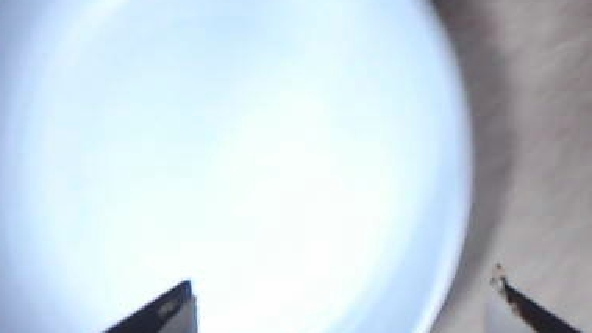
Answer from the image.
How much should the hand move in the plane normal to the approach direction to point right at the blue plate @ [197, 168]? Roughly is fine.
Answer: Left 5 cm, then down 2 cm.
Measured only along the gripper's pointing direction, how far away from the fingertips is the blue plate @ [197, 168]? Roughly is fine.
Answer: Around 12 cm.
